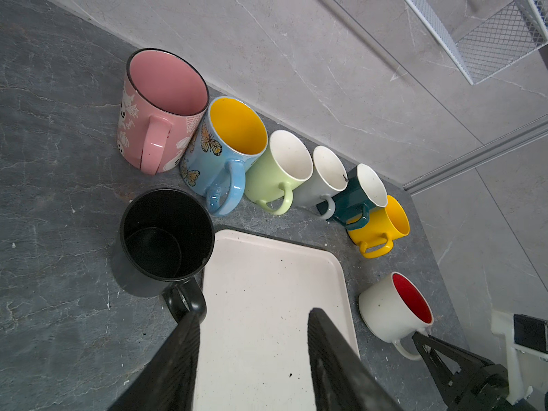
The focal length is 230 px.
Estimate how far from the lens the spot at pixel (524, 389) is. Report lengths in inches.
The camera is 11.6 in from the spot at pixel (524, 389).

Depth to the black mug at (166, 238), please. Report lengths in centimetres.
Maybe 27.9 cm.

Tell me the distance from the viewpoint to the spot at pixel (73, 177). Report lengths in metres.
Looks like 0.246 m.

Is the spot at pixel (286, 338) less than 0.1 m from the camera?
No.

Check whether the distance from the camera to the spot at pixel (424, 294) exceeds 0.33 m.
Yes.

